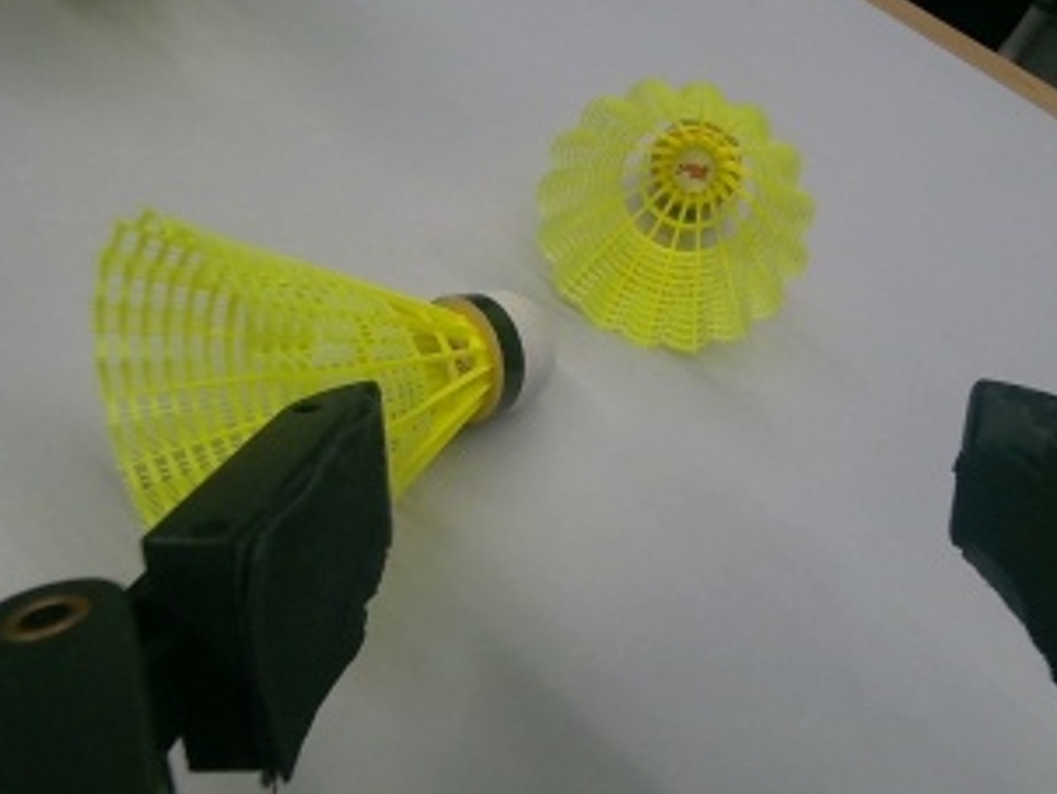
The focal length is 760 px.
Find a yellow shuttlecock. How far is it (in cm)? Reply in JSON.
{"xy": [673, 208], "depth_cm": 22.4}
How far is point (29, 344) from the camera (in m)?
0.15
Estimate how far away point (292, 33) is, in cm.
24.0
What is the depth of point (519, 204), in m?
0.22
